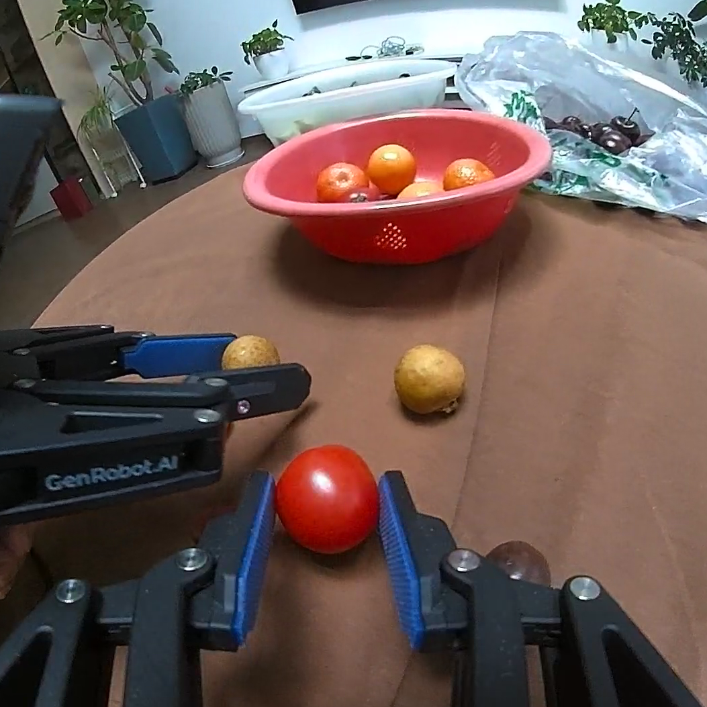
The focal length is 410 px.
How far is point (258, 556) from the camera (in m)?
0.087
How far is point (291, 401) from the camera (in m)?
0.161
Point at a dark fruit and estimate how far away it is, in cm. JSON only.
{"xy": [519, 561], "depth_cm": 9.5}
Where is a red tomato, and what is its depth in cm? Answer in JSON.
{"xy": [327, 497], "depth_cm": 10.8}
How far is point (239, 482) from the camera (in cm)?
16.1
